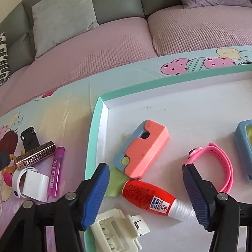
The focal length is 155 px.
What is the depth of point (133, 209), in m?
0.15
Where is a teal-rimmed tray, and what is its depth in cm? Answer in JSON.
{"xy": [94, 124], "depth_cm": 20.5}
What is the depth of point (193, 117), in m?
0.20
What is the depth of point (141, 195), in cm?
14.0
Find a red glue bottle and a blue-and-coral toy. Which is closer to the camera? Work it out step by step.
Red glue bottle: at (152, 196), depth ≈ 13.7 cm
Blue-and-coral toy: at (142, 149), depth ≈ 16.8 cm
Depths: 13.7 < 16.8
Closer to the camera: red glue bottle
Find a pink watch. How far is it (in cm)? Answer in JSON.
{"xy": [217, 161], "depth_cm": 15.5}
